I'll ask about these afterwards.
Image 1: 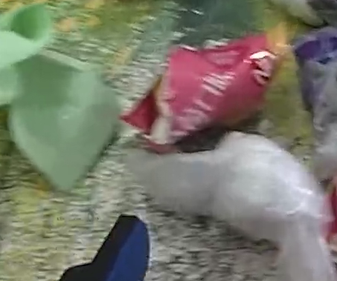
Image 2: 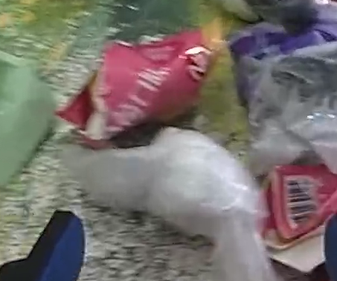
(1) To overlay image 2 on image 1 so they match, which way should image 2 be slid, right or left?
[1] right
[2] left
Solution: 1
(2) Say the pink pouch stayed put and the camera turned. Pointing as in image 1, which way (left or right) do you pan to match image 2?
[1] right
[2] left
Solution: 1
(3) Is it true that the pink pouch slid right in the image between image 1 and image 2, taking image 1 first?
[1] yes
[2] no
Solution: 2
